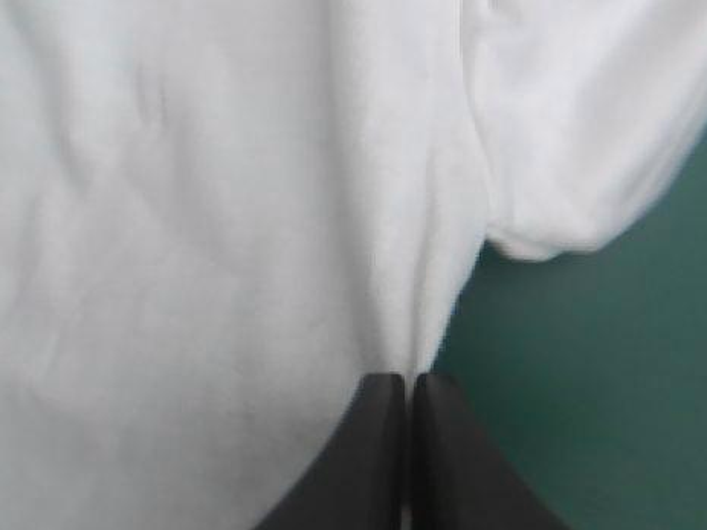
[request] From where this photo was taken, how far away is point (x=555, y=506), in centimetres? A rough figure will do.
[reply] The depth is 20 centimetres.
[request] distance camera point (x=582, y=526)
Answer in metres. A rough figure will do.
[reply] Somewhere near 0.20 metres.
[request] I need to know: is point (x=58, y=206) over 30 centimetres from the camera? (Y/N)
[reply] N
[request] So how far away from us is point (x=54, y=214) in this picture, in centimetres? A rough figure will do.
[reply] Somewhere near 21 centimetres.
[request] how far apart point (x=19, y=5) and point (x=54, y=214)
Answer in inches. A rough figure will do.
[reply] Estimated: 2 inches.
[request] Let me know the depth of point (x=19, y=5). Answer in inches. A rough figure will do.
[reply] It's roughly 8 inches from the lens.
